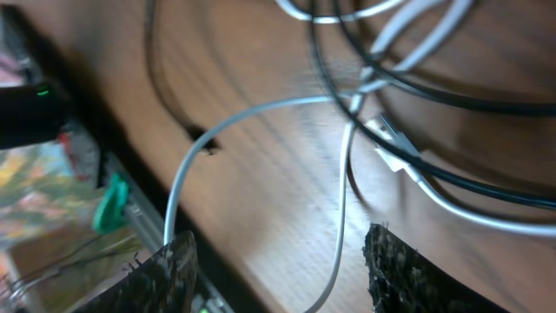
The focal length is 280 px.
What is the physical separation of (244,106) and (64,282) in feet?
4.874

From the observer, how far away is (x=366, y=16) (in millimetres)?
124

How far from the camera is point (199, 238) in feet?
0.817

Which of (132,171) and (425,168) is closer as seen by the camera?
(425,168)

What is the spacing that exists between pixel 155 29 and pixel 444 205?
0.741 ft

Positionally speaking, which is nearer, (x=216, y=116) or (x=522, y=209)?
(x=522, y=209)

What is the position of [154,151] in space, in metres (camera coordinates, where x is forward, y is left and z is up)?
(0.261, 0.113, 0.003)

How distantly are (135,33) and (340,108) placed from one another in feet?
0.639

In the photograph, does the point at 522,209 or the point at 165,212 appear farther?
the point at 165,212

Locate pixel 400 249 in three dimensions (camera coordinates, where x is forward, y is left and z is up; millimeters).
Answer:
(76, -34, -26)

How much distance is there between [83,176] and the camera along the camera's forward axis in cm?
29.7

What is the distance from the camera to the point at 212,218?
23.1 centimetres

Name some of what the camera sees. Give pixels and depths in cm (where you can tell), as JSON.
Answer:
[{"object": "white cable", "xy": [341, 216]}, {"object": "green clip", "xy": [110, 204], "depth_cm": 28.0}, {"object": "black rail", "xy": [130, 196], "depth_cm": 27.3}]

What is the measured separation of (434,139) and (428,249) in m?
0.053

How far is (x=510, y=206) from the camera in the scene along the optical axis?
0.109m

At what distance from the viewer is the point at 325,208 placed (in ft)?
0.530

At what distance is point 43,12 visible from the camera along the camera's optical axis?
1.115 ft

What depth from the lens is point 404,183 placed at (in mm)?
131
